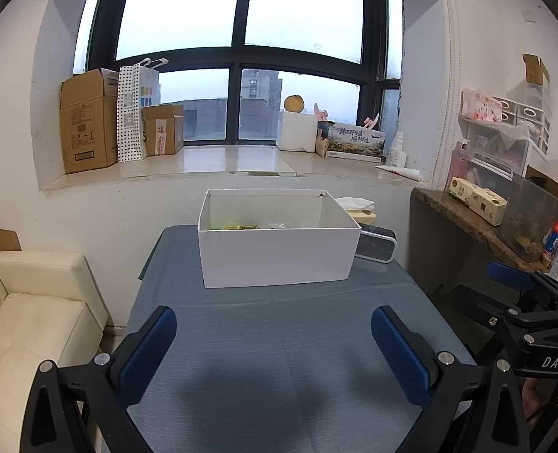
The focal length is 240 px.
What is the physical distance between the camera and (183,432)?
0.177 meters

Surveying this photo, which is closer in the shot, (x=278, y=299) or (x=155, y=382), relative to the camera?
(x=155, y=382)

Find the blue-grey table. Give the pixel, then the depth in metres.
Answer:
(279, 357), 0.297 metres

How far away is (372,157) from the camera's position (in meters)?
1.033

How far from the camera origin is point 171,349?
28.2cm

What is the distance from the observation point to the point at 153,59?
2.728ft

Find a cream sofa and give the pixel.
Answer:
(29, 319)

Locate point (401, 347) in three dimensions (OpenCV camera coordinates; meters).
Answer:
(0.050, 0.048, 0.077)

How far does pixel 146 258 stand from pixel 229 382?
1.969 feet

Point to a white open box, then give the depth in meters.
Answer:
(275, 255), 0.400 meters

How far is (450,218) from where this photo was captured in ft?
1.989

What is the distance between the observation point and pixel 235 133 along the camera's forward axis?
1.117 metres

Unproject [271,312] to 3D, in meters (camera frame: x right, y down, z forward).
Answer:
(-0.012, 0.142, 0.373)

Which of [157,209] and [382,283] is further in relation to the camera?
[157,209]

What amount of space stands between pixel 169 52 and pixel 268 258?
1.134 meters

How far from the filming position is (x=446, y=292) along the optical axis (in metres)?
1.186

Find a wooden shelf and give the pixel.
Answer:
(484, 226)

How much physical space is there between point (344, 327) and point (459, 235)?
1057 millimetres

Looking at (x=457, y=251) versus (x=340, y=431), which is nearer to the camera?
(x=340, y=431)

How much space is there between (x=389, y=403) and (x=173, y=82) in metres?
1.363

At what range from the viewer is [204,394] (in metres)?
0.230
